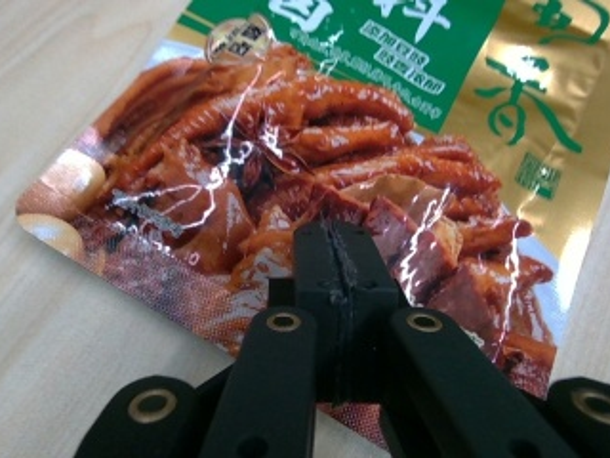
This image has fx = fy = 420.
Prompt: Compute the depth of the spot at pixel x=321, y=165 in camera coordinates. Answer in metres. Use a full sentence.
Response: Relative to the camera, the spot at pixel x=321, y=165 sits at a depth of 0.133m.

Prompt: Compute the depth of the spot at pixel x=142, y=155 in camera coordinates. Answer in metres. Use a full sentence.
Response: Relative to the camera, the spot at pixel x=142, y=155 sits at a depth of 0.132m.

Prompt: Compute the depth of the spot at pixel x=18, y=283 in camera coordinates. Answer in metres. Use a full sentence.
Response: Relative to the camera, the spot at pixel x=18, y=283 sits at a depth of 0.125m.

Prompt: Compute the depth of the spot at pixel x=12, y=386 in camera coordinates. Answer in metres. Use a full sentence.
Response: Relative to the camera, the spot at pixel x=12, y=386 sits at a depth of 0.115m.

Prompt: Compute the depth of the spot at pixel x=591, y=42 in camera coordinates. Answer in metres. Use a full sentence.
Response: Relative to the camera, the spot at pixel x=591, y=42 sits at a depth of 0.166m.

